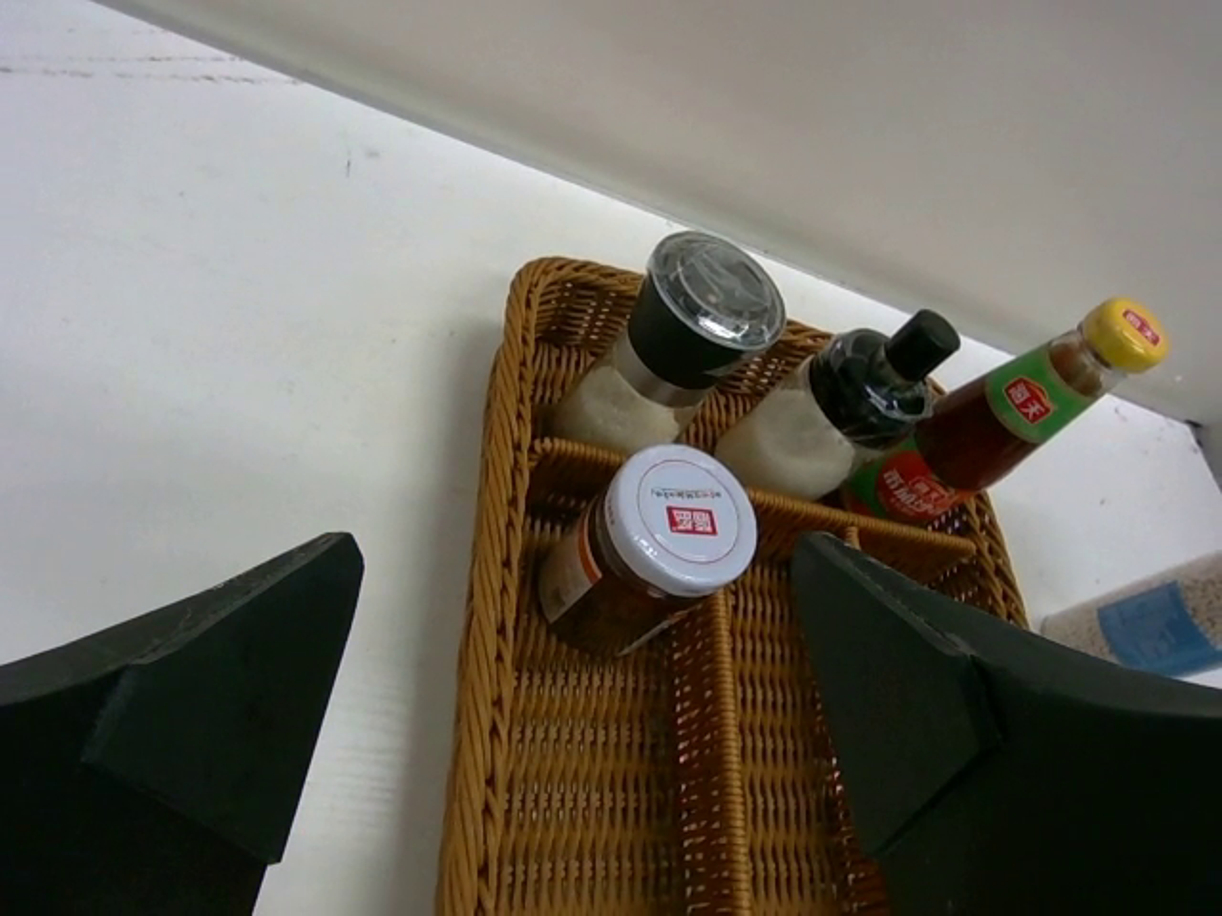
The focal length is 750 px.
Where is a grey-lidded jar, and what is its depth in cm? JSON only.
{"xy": [711, 310], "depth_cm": 29.3}
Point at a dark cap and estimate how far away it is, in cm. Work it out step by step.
Pixel: (923, 344)
Edges: (894, 369), (948, 321)
Span in pixels = √((948 − 894)² + (369 − 321)²) = 72 px
Physical span ≈ 3.1 cm
Depth = focal length × physical span / span in pixels = 750 × 3.1 / 72 = 32.3 cm
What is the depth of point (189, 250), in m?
0.379
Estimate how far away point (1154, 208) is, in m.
0.566
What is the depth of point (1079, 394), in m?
0.324
